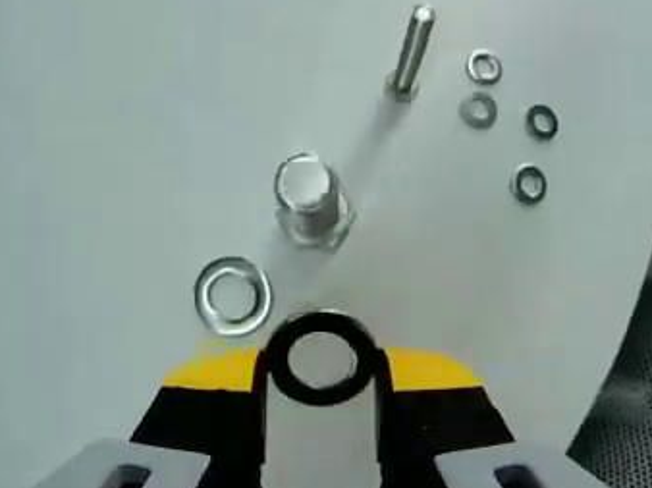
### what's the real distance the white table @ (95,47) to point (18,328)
roughly 179 mm

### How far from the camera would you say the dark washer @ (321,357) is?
roughly 186 mm

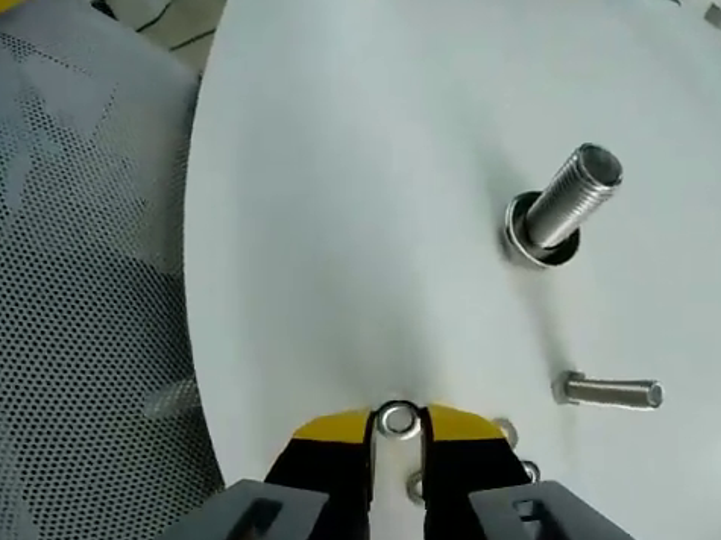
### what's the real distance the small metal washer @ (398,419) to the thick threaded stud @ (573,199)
roughly 113 mm

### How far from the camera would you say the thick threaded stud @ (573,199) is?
roughly 92 mm

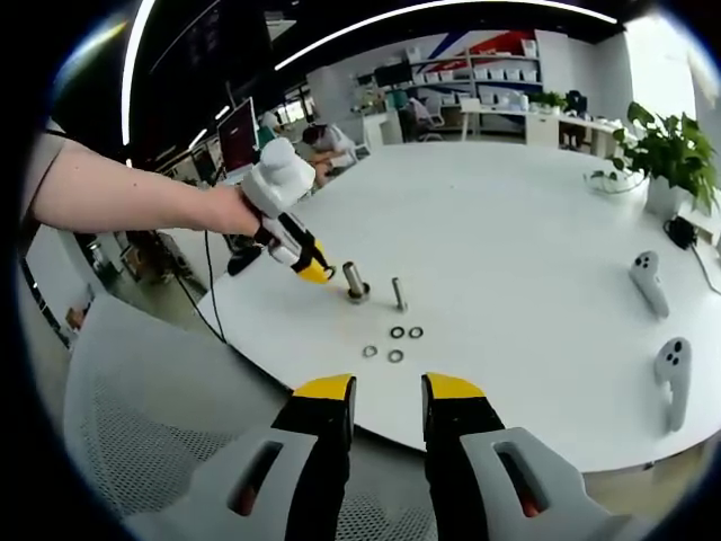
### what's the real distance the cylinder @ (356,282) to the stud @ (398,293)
roughly 69 mm

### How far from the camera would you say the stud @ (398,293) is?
roughly 321 mm

